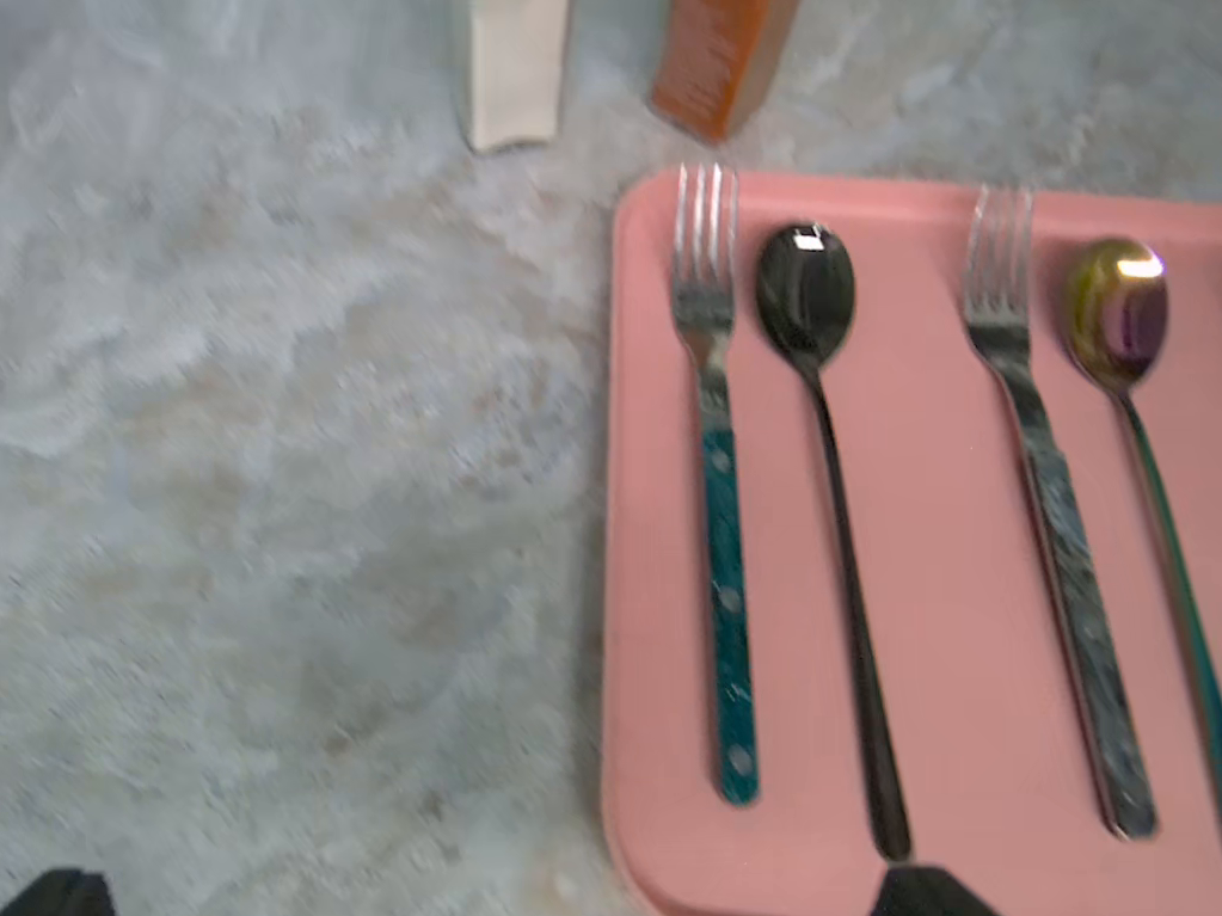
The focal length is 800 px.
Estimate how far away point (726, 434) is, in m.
0.285
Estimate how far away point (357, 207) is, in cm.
34.2
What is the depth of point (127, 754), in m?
0.245
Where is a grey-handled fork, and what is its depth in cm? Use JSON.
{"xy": [995, 297], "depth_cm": 31.8}
